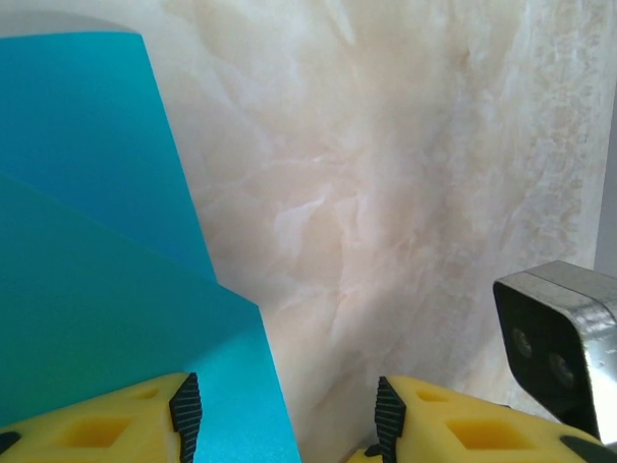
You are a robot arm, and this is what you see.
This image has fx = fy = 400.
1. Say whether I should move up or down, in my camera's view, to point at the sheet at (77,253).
Up
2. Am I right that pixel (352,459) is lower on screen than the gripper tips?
Yes
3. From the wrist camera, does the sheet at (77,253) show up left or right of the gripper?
Left
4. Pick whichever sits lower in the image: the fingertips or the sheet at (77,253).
The fingertips
